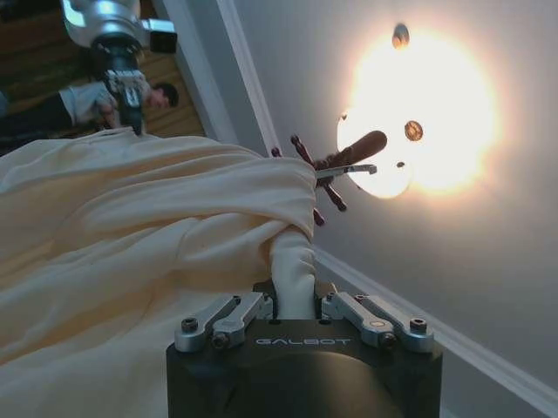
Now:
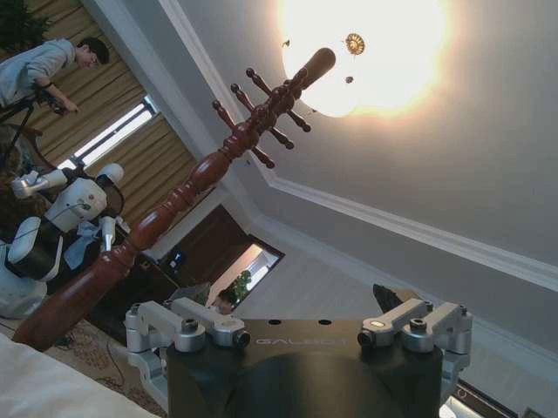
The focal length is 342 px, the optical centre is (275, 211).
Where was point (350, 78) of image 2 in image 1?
[402, 163]
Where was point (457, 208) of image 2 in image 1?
[500, 325]
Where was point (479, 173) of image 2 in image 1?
[532, 292]
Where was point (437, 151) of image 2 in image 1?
[485, 257]
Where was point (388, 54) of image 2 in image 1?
[446, 147]
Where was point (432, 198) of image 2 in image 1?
[473, 307]
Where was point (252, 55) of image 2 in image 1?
[310, 122]
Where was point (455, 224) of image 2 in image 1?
[496, 342]
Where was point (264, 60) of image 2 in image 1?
[321, 129]
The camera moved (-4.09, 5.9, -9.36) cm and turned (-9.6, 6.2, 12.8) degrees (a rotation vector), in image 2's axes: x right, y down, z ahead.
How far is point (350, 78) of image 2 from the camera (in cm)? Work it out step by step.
Match in image 1: (402, 163)
Lens distortion: small
Corrected for the turn = (402, 163) rotated by (9.6, -6.2, -12.8) degrees = (346, 82)
Disparity in x = 346 - 350 = -4 px, too small to triangulate
Estimated depth ≈ 176.9 cm
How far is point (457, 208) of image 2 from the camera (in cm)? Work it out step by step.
Match in image 1: (500, 325)
Lens distortion: small
Corrected for the turn = (500, 325) rotated by (9.6, -6.2, -12.8) degrees = (457, 216)
Disparity in y = 216 - 208 = 8 px, too small to triangulate
Estimated depth ≈ 249.8 cm
